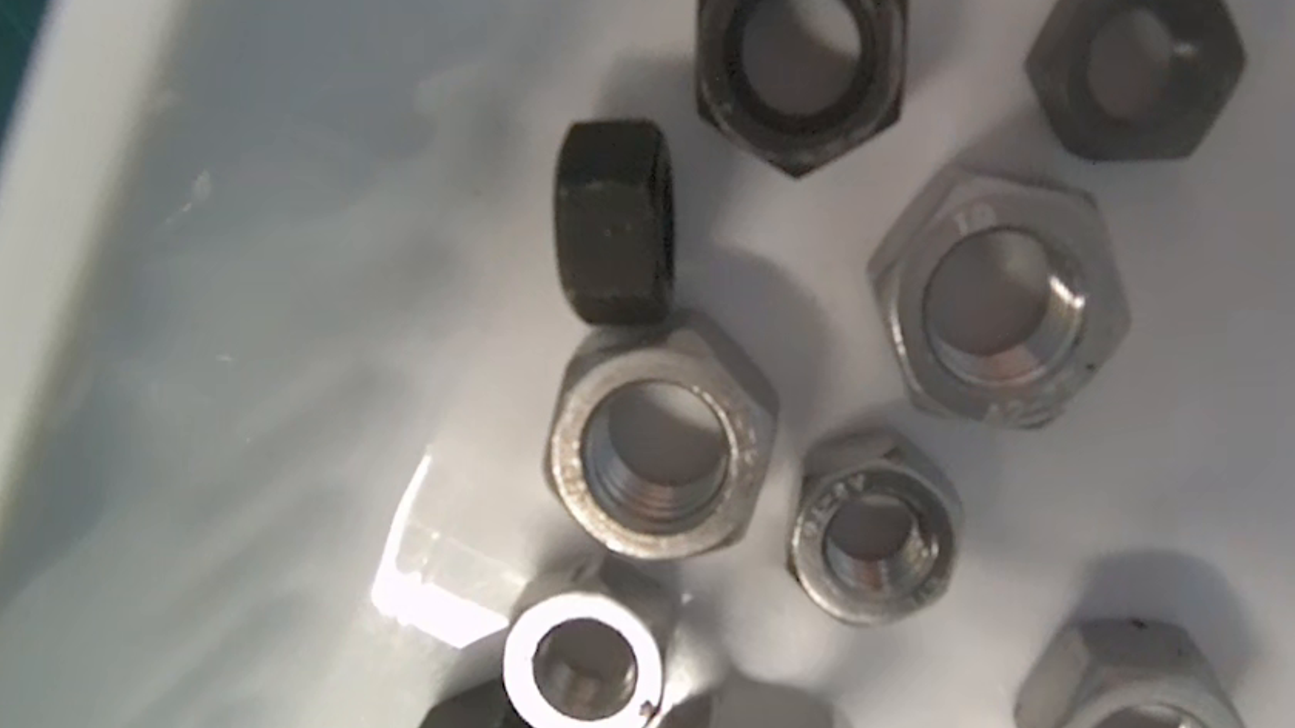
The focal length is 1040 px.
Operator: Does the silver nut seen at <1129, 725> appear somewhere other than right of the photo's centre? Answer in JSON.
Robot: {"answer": "no"}
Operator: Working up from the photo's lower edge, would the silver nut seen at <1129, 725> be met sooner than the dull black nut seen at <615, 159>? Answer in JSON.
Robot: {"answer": "yes"}
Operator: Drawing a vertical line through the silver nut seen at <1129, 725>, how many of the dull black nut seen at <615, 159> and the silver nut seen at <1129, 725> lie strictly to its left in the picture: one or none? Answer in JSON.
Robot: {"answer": "one"}
